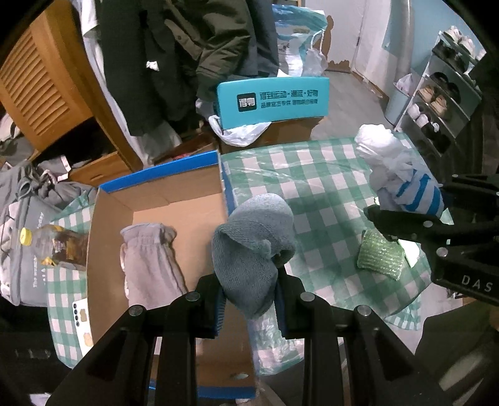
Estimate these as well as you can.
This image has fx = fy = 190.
Thinking about the actual objects, which is larger, the grey garment seen at (257, 236) or the blue cardboard box seen at (245, 102)? Answer in JSON. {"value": "blue cardboard box"}
which direction in depth does the blue cardboard box seen at (245, 102) travel to get to the grey garment seen at (257, 236): farther from the camera or closer to it? Answer in JSON. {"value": "closer"}
If the robot picked up the blue cardboard box seen at (245, 102), which way would it have to carry it in the image to reach the grey garment seen at (257, 236), down or up? Answer in JSON. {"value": "down"}
